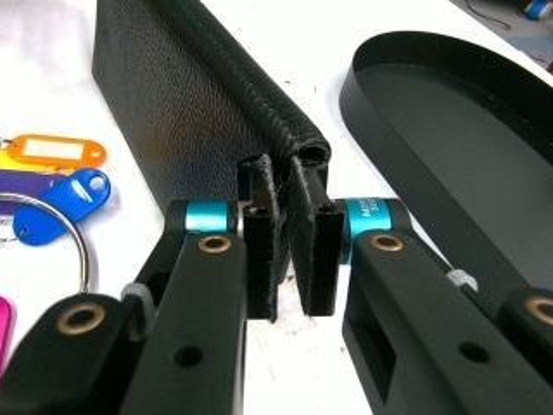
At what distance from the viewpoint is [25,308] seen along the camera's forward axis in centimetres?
14.5

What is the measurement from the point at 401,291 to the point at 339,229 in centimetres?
2.4

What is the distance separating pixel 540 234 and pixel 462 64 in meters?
0.158

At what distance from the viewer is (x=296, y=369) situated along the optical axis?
0.508 feet

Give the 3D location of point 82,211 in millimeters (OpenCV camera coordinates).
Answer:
(-91, 2, 169)

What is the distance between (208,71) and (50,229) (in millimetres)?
105

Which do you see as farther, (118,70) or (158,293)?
(118,70)

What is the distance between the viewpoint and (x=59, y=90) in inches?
8.96

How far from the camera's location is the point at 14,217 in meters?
0.161

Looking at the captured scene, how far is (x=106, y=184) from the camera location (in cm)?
17.4

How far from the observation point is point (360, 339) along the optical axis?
7.8 cm

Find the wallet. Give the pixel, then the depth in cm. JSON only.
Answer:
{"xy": [177, 95], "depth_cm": 14.7}

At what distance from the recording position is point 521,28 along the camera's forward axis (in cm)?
223.0

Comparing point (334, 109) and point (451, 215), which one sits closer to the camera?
point (451, 215)

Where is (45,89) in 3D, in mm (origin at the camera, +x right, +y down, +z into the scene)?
(-146, -75, 226)

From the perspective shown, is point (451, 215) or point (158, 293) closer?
point (158, 293)

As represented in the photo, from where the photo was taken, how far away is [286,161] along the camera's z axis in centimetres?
9.9

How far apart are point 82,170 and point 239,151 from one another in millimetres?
103
